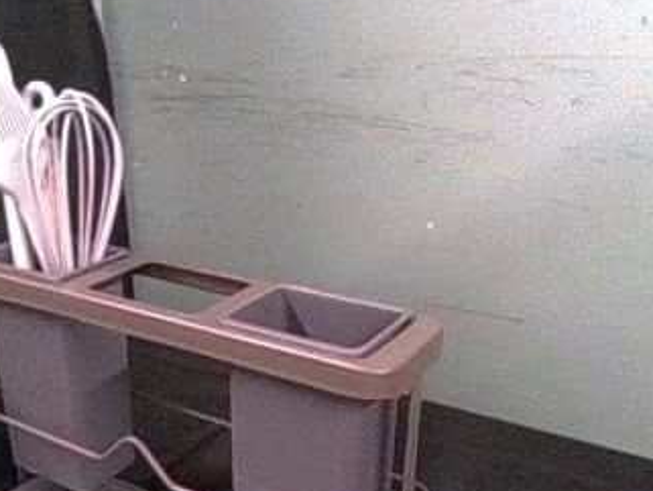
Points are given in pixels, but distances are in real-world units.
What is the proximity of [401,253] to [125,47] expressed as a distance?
0.426 meters

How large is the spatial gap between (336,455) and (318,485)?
1.9cm

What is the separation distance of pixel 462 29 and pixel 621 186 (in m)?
0.209

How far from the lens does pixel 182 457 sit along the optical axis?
1.667 ft

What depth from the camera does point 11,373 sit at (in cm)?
39.3

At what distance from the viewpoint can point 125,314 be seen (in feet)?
1.083

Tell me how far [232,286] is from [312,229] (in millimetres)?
578

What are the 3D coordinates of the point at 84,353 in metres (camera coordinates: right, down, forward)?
(-0.118, 0.052, 0.378)

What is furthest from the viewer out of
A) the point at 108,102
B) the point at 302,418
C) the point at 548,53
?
the point at 108,102

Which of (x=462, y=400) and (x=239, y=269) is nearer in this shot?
(x=462, y=400)

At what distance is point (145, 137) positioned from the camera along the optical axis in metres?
1.016

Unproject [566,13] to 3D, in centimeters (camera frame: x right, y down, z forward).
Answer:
(21.0, -20.4, 76.3)

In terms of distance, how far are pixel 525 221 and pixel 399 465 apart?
0.393 metres

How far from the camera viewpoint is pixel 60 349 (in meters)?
0.370

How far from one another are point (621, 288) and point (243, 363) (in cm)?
59.1

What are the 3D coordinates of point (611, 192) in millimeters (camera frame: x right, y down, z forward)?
(262, -47, 787)

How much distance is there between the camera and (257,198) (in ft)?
3.166

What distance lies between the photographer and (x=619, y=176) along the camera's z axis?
78.0 cm

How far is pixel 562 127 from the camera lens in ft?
2.593

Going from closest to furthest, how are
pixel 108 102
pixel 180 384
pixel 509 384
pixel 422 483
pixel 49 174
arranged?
pixel 49 174 < pixel 422 483 < pixel 180 384 < pixel 509 384 < pixel 108 102

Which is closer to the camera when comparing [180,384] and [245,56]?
[180,384]

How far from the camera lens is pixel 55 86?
0.966 meters

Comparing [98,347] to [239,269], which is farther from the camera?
[239,269]
